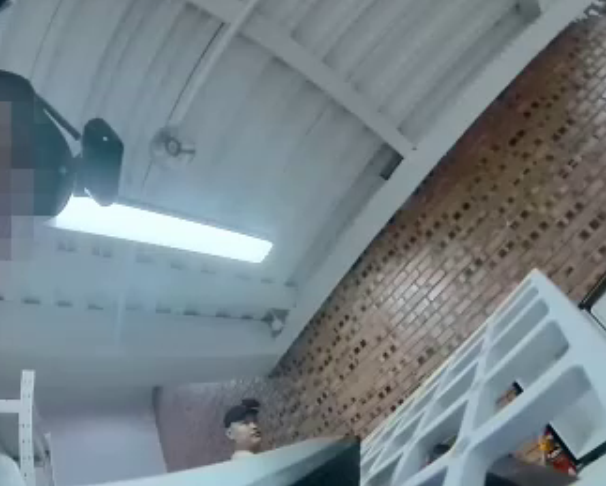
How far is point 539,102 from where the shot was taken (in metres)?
1.246

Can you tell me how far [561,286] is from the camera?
0.932 metres

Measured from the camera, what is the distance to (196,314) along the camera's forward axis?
2.414 m

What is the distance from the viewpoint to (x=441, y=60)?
173.0 cm

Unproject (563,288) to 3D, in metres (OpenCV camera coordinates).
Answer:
(1.167, 0.155, 0.922)

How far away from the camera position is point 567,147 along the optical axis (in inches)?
41.91

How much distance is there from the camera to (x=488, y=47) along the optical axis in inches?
67.15

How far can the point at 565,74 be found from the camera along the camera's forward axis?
1146mm

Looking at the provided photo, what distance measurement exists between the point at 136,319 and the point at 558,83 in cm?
323.5

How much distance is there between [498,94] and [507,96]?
0.070 metres

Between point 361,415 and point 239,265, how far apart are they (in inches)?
56.50

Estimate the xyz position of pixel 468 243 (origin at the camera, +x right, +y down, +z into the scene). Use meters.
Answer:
(0.891, -0.031, 1.389)

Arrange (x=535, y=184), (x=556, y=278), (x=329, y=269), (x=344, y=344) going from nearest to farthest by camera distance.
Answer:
(x=556, y=278), (x=535, y=184), (x=344, y=344), (x=329, y=269)

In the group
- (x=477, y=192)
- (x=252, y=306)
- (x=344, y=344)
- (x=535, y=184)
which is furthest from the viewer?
(x=252, y=306)

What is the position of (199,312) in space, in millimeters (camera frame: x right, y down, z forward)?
(-888, 552, 2421)

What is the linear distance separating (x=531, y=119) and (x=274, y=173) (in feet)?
5.250

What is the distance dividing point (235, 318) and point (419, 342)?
171.3cm

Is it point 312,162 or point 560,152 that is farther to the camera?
point 312,162

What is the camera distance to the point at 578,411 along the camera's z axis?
0.621 metres

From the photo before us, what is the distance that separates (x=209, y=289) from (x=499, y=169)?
2.130m

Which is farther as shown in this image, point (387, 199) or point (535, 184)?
point (387, 199)

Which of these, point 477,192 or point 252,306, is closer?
point 477,192

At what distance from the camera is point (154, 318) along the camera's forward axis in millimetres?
2213
